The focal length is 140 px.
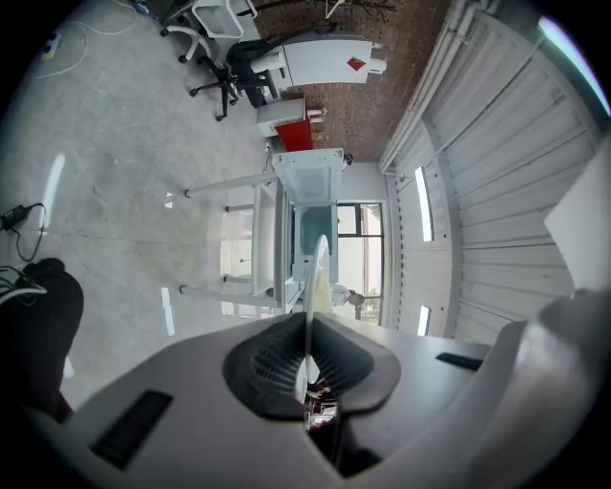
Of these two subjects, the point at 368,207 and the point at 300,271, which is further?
the point at 368,207

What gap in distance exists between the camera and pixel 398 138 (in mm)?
2049

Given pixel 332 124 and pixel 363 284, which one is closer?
pixel 332 124

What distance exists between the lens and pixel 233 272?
1.305 meters

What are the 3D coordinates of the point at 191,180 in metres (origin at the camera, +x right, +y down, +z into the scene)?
(-0.806, -0.439, 0.803)

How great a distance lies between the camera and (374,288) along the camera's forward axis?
3.316 m

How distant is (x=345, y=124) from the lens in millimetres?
2196

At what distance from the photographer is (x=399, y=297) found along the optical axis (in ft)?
9.513

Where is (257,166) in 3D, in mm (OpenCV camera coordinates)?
(-664, -1027, 1756)

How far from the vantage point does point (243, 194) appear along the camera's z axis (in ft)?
4.872

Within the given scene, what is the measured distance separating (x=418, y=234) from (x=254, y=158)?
3.036m

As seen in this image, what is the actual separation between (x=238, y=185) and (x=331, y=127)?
260.5cm

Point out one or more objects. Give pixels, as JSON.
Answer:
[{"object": "plate", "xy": [314, 280]}]

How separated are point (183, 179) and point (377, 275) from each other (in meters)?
3.877

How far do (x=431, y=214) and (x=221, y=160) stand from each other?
2518mm

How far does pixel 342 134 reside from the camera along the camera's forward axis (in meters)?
2.457

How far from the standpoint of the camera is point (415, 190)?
2.303m

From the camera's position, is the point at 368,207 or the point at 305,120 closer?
the point at 305,120
